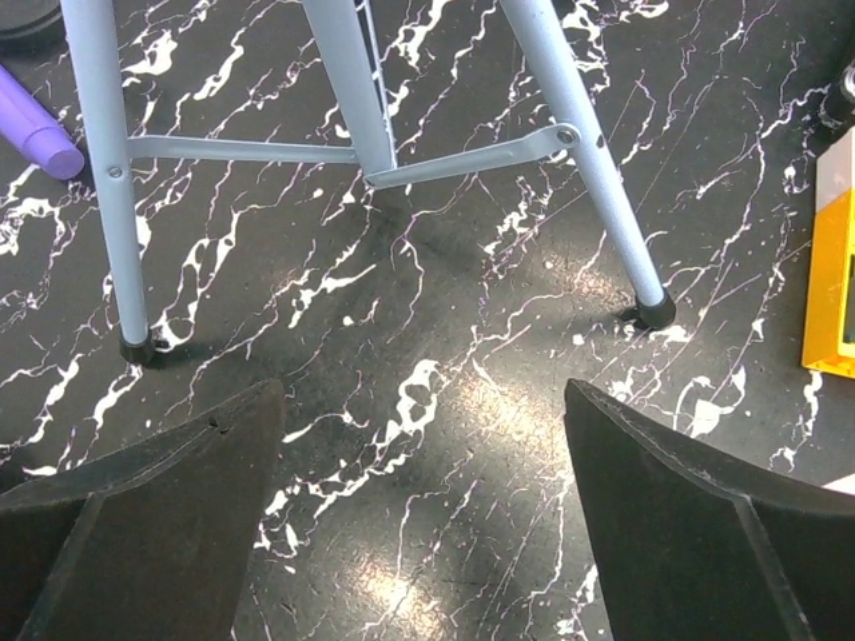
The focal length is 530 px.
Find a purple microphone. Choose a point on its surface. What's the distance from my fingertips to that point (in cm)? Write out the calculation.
Where the fingertips would meet: at (422, 395), depth ≈ 14.9 cm
Purple microphone: at (28, 126), depth ≈ 33.8 cm
Ahead = object depth − fingertip depth = 33.8 − 14.9 = 18.9 cm
Right of the fingertips ≈ -25.9 cm
Down from the fingertips ≈ -15.0 cm
Total distance = √(ahead² + right² + down²) = √(18.9² + (-25.9)² + (-15.0)²) = 35.4 cm
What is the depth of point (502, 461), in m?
0.289
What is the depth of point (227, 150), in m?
0.238
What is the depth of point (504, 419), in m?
0.295
